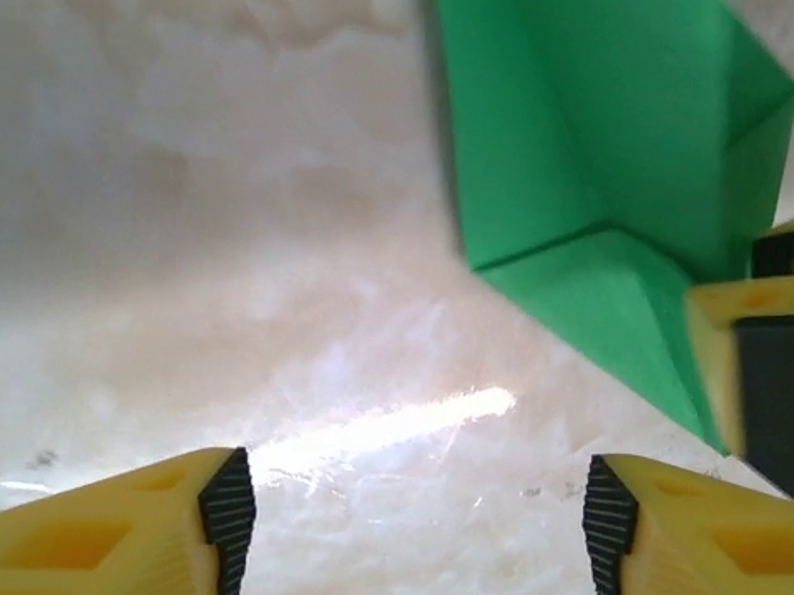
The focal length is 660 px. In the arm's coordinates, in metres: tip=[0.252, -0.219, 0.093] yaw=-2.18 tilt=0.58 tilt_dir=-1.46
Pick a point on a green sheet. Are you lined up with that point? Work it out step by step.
Green sheet: at (622, 113)
Spot straight below the gripper: (277, 354)
Offset right in the picture ≈ 0.081 m
Offset up in the picture ≈ 0.062 m
Picture right, in the arm's axes = (cos(yaw), sin(yaw)) = (cos(-2.18), sin(-2.18)) = (-0.572, -0.820)
Picture up, in the arm's axes = (-sin(yaw), cos(yaw)) = (0.820, -0.572)
Move = offset right · picture right + offset up · picture up = 0.081 · (-0.572, -0.820) + 0.062 · (0.820, -0.572) = (0.005, -0.102) m
Target = tip + move = (0.252, -0.219) + (0.005, -0.102) = (0.257, -0.321) m
Distance to move = √(0.005² + (-0.102)²) = 0.102 m
Lined up (within 0.02 m)? 0.102 ≥ 0.02, so no
